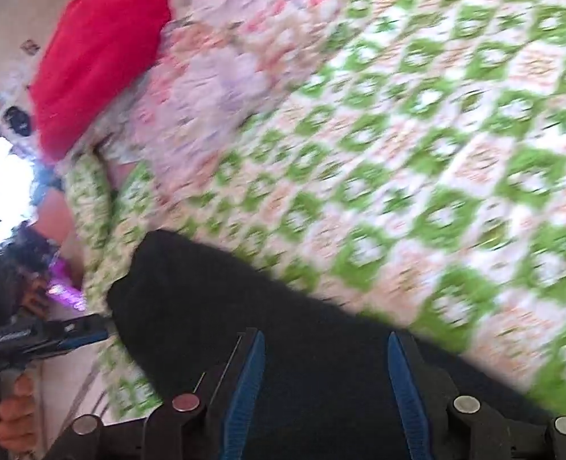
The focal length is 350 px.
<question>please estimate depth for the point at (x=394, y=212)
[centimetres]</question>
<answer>I'd estimate 23.9 cm.</answer>
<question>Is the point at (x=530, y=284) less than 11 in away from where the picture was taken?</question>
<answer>yes</answer>
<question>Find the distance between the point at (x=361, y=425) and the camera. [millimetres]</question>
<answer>161 mm, roughly.</answer>
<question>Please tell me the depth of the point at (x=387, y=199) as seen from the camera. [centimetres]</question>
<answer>Depth: 24.9 cm.</answer>
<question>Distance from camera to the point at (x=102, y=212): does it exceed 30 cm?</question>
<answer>yes</answer>
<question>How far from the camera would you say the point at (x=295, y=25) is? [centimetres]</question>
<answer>41.5 cm from the camera.</answer>
